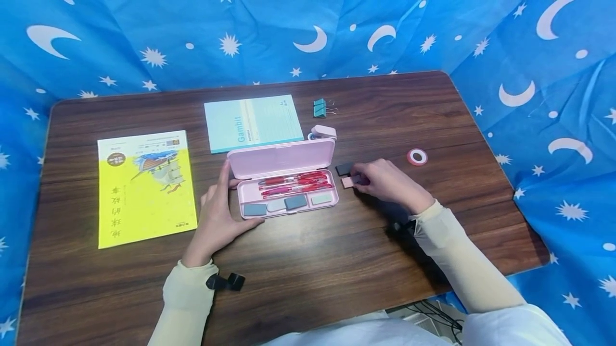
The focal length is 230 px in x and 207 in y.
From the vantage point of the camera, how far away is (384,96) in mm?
623

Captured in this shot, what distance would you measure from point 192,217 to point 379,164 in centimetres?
37.7

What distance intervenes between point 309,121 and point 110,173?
0.435 meters

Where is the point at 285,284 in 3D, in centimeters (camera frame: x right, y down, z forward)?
(-3.5, 23.2, 42.9)

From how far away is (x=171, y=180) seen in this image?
47.0 cm

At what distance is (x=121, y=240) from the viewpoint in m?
0.421

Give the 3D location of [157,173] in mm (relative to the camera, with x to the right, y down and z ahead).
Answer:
(-301, 2, 473)

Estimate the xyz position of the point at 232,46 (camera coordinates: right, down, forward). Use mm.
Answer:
(-149, -289, 476)

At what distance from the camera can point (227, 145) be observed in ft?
1.681

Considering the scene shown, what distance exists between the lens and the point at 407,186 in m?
0.404

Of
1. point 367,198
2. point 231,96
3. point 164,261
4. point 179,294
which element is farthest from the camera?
point 231,96

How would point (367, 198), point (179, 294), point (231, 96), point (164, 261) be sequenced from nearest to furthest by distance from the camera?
point (179, 294) → point (164, 261) → point (367, 198) → point (231, 96)

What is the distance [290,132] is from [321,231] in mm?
260

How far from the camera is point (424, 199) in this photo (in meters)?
0.393

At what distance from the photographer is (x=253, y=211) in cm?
46.8

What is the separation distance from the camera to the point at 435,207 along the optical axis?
38.5 centimetres

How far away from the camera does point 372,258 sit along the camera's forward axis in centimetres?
46.4

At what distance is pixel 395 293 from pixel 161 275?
0.434 m

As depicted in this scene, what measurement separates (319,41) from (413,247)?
52.1 centimetres

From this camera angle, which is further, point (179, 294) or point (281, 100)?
point (281, 100)

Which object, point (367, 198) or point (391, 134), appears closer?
point (367, 198)

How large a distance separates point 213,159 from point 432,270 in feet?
1.724

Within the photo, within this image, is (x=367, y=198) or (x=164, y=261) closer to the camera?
(x=164, y=261)
